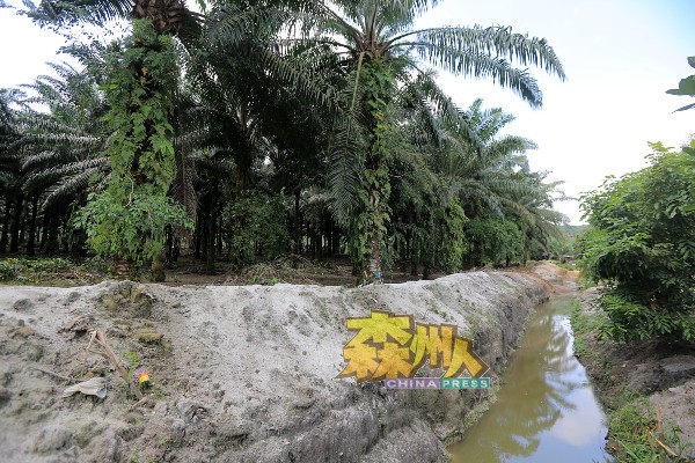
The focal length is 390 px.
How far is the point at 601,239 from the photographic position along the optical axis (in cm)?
690

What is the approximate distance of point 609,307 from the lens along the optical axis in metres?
6.78

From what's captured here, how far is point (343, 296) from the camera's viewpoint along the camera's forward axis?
6281 millimetres

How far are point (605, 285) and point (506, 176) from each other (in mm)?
13157

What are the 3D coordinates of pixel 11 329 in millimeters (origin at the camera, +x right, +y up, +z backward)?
(-2889, -840, -3352)

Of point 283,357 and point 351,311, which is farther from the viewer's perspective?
point 351,311

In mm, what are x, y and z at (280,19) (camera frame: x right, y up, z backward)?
(-1275, 4070, -7477)

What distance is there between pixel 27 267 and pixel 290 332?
5157mm

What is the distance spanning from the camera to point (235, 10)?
7250 millimetres

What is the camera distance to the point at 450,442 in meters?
5.69

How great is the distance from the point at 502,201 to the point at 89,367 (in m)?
21.0

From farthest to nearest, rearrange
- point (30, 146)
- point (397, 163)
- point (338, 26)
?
1. point (30, 146)
2. point (397, 163)
3. point (338, 26)

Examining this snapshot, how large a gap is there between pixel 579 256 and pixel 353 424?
612 cm

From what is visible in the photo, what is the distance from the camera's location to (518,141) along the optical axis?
16.7 metres

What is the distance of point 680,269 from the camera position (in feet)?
20.9

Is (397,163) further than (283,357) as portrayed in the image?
Yes

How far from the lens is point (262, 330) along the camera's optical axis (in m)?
4.80

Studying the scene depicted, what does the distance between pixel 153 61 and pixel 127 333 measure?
444 cm

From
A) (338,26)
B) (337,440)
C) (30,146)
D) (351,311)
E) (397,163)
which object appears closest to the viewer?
(337,440)

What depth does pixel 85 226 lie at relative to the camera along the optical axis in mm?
6211

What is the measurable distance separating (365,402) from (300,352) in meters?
0.97

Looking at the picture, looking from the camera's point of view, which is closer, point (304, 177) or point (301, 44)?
point (301, 44)

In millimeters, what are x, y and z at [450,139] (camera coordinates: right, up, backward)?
(3559, 3197, -13555)
